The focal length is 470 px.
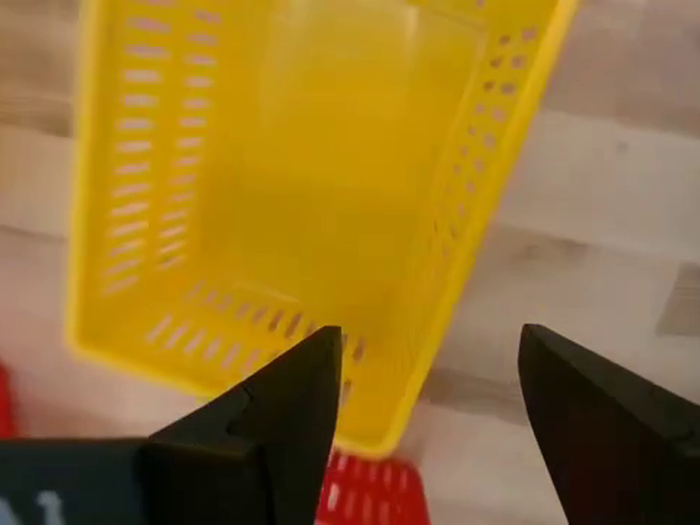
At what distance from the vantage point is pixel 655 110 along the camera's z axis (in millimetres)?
157

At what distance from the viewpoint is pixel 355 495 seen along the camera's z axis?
210mm

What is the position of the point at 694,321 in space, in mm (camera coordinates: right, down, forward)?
(139, 24, 181)

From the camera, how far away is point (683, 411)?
0.063 m

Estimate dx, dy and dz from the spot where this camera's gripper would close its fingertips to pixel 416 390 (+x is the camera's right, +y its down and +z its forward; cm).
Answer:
(0.3, 2.2, 4.3)

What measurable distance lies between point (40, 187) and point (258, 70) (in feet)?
0.382

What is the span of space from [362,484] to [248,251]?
0.117m

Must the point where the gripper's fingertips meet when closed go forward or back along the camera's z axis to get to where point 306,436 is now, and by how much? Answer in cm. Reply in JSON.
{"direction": "back", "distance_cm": 3.1}

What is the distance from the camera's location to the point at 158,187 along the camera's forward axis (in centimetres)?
17.4

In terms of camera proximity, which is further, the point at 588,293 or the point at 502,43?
the point at 588,293

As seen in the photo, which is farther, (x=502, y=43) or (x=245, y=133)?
(x=245, y=133)

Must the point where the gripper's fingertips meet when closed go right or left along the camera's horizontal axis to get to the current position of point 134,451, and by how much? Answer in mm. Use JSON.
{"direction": "left", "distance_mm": 34}

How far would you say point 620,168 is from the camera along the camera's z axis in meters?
0.166

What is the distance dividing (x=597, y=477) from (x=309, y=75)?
0.156m

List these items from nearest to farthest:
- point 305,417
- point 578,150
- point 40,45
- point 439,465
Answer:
point 305,417 < point 578,150 < point 40,45 < point 439,465

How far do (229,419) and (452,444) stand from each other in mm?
188

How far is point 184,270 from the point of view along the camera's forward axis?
0.680ft

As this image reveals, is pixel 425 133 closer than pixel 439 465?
Yes

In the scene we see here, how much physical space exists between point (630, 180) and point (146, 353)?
185mm

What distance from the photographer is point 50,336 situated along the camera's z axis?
0.820 feet

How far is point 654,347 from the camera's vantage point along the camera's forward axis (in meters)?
0.189

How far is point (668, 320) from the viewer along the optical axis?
18.3cm

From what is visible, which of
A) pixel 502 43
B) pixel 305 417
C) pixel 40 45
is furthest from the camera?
pixel 40 45

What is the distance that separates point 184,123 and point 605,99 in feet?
0.489

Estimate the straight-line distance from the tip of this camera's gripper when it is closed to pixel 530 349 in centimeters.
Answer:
2.2

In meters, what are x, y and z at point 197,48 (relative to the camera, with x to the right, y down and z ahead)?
(-0.053, -0.074, 0.169)

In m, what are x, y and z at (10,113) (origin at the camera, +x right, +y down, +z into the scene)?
(-0.141, -0.062, 0.208)
